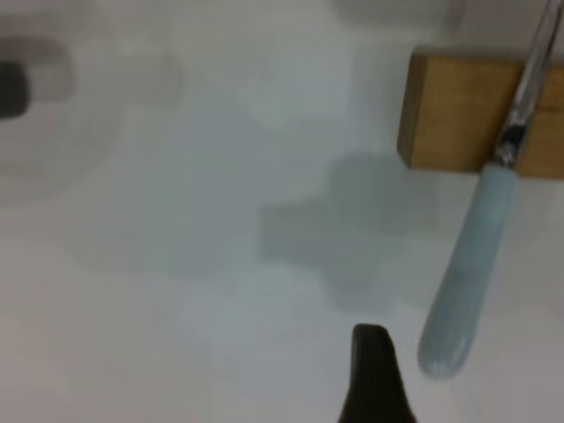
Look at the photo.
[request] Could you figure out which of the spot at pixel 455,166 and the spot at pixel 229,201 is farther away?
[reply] The spot at pixel 229,201.
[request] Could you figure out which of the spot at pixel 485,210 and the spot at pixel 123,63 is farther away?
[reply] The spot at pixel 123,63.
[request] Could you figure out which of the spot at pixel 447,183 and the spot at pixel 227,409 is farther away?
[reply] The spot at pixel 227,409.
